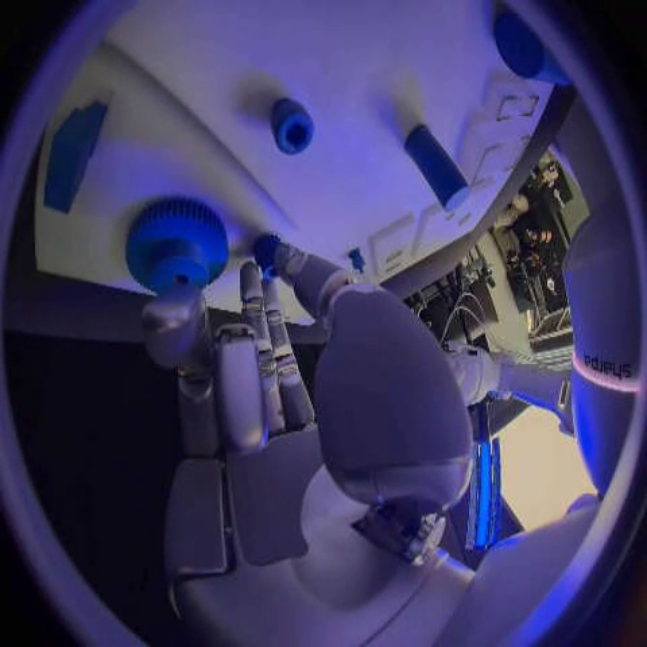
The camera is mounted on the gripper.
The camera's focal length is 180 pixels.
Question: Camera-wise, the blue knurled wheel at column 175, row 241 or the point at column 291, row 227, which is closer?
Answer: The blue knurled wheel at column 175, row 241.

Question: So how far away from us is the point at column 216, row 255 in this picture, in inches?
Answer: 3.7 inches.

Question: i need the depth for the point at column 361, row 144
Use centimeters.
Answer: 7.2 centimeters.

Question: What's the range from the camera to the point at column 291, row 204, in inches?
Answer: 3.5 inches.

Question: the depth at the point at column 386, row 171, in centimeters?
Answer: 9.2 centimeters.

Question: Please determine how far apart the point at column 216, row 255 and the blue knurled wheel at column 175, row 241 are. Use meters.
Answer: 0.026 meters.

